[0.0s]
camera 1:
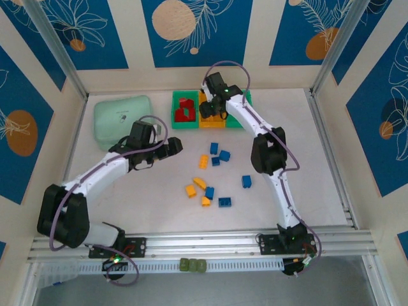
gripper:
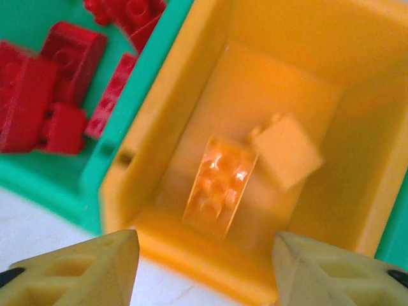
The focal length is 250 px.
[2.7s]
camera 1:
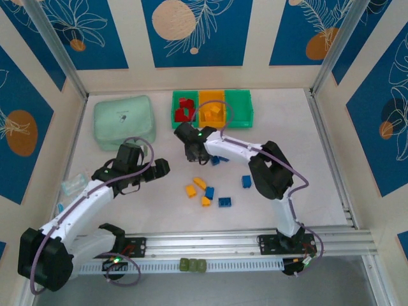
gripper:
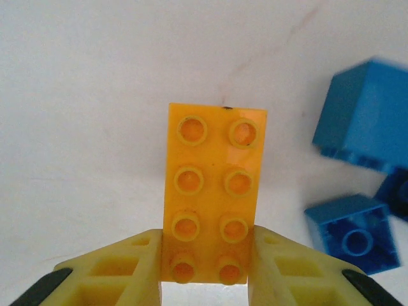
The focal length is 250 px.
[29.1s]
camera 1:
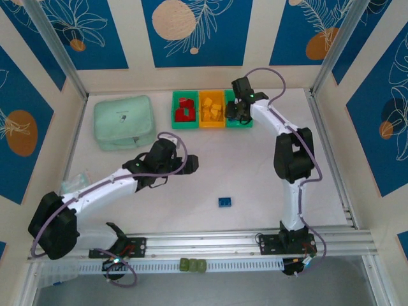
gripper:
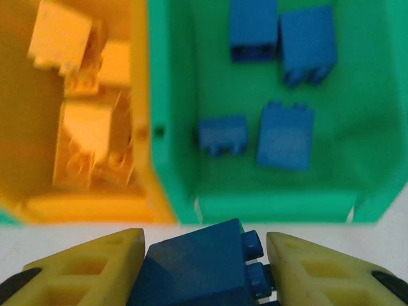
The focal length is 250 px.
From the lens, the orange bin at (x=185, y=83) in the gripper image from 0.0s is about 0.129 m away.
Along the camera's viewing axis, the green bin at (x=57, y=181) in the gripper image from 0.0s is 0.151 m out.
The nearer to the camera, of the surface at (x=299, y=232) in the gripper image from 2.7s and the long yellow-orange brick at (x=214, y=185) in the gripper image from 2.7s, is the long yellow-orange brick at (x=214, y=185) in the gripper image from 2.7s.
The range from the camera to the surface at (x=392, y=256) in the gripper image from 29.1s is 0.171 m.
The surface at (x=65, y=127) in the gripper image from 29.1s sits 0.156 m from the camera.
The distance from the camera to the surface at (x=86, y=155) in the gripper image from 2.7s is 0.138 m.
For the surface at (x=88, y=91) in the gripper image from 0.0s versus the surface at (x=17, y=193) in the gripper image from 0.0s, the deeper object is the surface at (x=88, y=91) in the gripper image from 0.0s.
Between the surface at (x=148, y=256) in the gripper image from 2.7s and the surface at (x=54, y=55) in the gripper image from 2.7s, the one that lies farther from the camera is the surface at (x=54, y=55) in the gripper image from 2.7s.
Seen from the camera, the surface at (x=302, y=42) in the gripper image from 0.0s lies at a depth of 0.160 m.
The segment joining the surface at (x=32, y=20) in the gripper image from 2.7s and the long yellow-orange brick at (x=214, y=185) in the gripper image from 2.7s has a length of 0.133 m.
